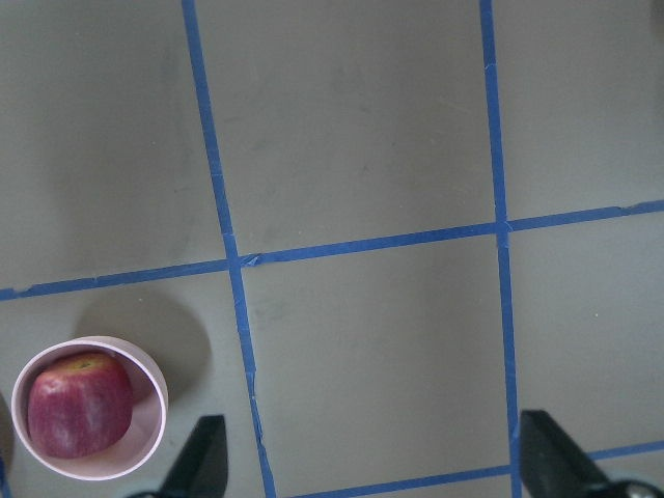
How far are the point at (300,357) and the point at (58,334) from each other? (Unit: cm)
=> 21.0
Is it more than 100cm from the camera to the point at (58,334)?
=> No.
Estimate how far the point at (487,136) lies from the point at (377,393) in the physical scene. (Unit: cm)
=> 24.4
